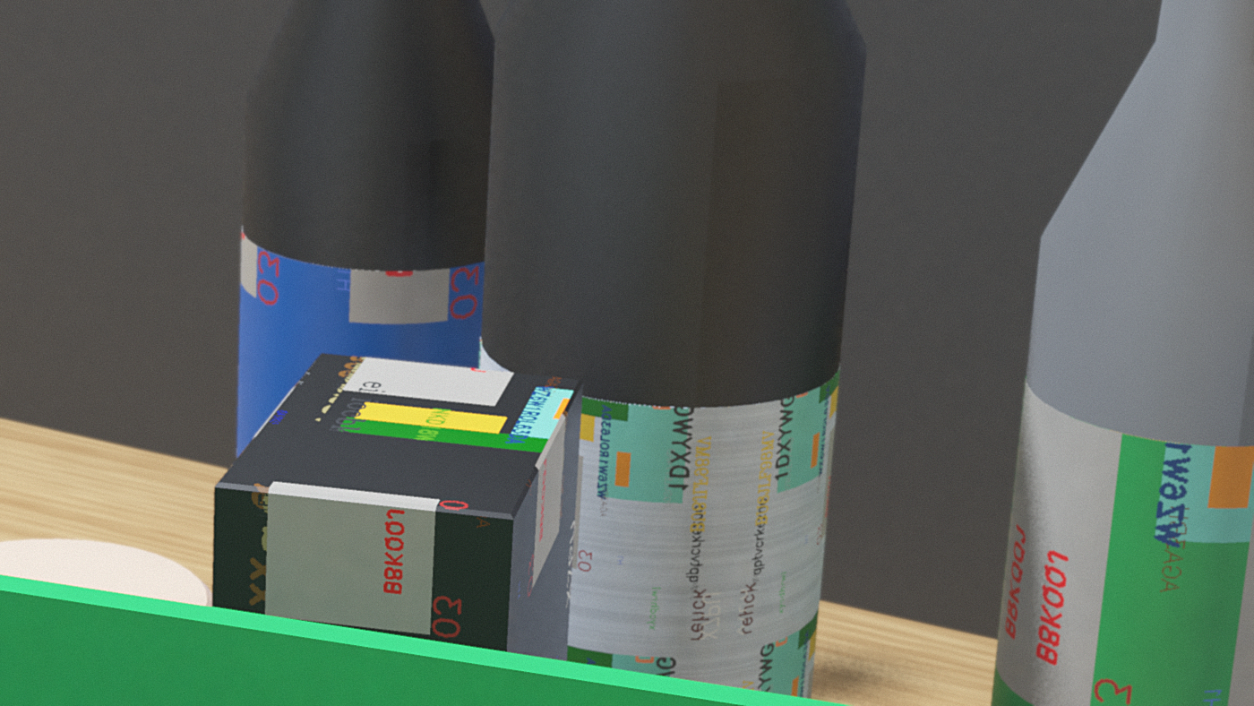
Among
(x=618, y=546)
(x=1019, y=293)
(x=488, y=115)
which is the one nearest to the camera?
(x=618, y=546)

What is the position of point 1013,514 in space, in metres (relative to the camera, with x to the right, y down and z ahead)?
(0.097, 0.040, 0.750)

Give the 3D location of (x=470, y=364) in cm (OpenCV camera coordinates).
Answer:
(-4.3, 0.3, 81.9)

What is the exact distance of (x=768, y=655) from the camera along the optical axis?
724 millimetres

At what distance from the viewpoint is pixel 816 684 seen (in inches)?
36.52

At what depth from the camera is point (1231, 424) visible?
2.308 ft

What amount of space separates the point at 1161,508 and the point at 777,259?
11.1 centimetres

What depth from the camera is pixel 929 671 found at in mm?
942

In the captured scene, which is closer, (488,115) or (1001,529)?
(488,115)

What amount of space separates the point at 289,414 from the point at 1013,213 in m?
0.36

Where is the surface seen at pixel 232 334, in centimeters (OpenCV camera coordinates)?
(-13.9, -0.6, 105.8)

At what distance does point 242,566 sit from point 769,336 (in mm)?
157

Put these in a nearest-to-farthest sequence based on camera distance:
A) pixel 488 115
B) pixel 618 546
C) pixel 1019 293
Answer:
pixel 618 546, pixel 488 115, pixel 1019 293

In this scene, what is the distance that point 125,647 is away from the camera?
52.8cm

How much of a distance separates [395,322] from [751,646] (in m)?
0.15

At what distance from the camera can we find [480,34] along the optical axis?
807 mm

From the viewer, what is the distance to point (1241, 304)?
69.4 cm

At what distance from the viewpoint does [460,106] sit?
31.34 inches

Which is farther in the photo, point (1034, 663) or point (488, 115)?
point (488, 115)

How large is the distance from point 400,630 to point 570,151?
139 mm

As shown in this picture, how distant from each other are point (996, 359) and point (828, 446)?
22.7cm

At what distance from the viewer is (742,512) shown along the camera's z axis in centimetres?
70.5

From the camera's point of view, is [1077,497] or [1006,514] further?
[1006,514]
